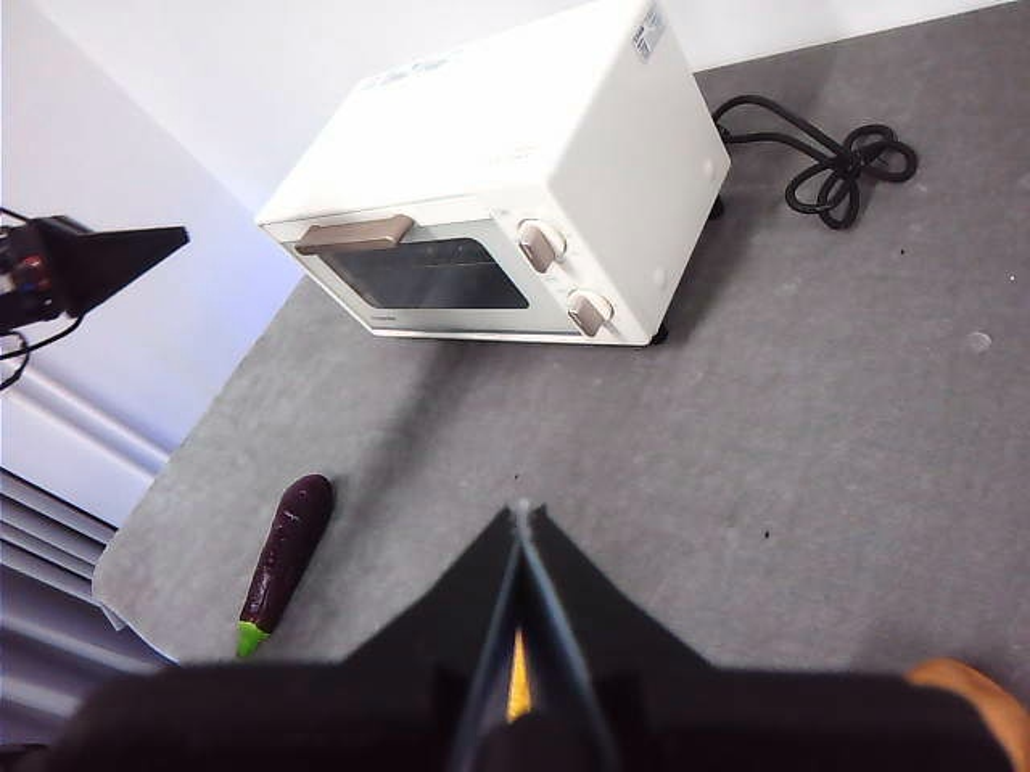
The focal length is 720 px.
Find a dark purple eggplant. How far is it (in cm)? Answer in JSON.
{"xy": [285, 555], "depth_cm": 64.7}
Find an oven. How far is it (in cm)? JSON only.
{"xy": [515, 193], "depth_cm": 46.1}
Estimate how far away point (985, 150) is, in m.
0.55
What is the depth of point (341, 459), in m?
0.74
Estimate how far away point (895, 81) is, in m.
0.64
